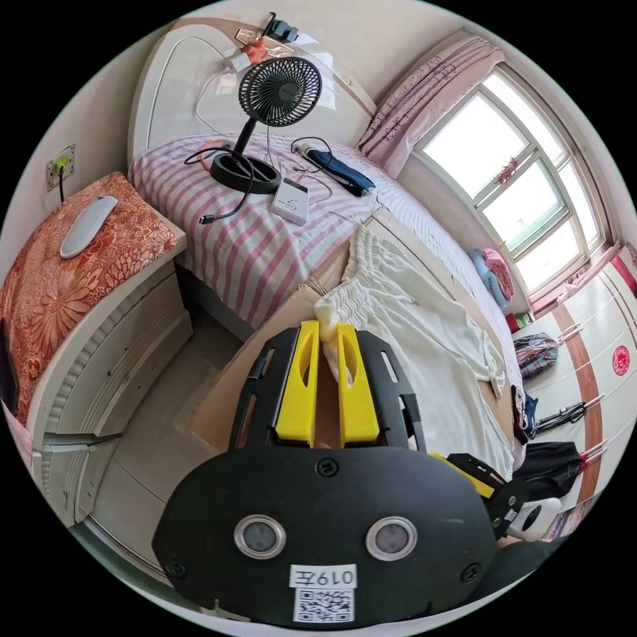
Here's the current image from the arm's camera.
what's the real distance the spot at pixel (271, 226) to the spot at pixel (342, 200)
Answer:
41 centimeters or so.
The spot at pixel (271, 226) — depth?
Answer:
About 34 centimeters from the camera.
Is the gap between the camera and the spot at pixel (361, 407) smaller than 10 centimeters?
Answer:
Yes.
